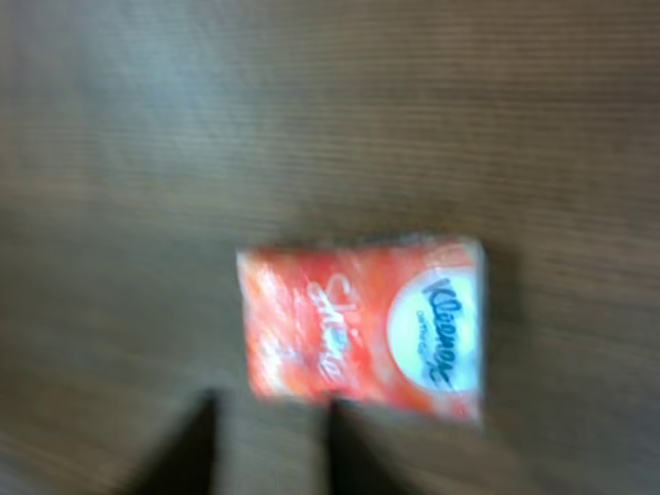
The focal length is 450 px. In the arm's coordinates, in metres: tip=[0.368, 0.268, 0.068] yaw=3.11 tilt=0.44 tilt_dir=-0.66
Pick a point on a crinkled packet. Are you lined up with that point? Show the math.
Crinkled packet: at (365, 311)
Going straight down, the gripper lands at: (326, 332)
Error right in the picture: about 0.012 m
Error up in the picture: about 0.008 m
Picture right, in the arm's axes = (cos(yaw), sin(yaw)) = (cos(3.11), sin(3.11)) = (-1.000, 0.032)
Picture up, in the arm's axes = (-sin(yaw), cos(yaw)) = (-0.032, -1.000)
Move = error right * picture right + error up * picture up = 0.012 * (-1.000, 0.032) + 0.008 * (-0.032, -1.000) = (-0.012, -0.008) m
Target = tip + move = (0.368, 0.268) + (-0.012, -0.008) = (0.356, 0.260) m
Distance to move = sqrt((-0.012)^2 + (-0.008)^2) = 0.014 m
Lined up (within 0.02 m)? 0.014 < 0.02, so yes
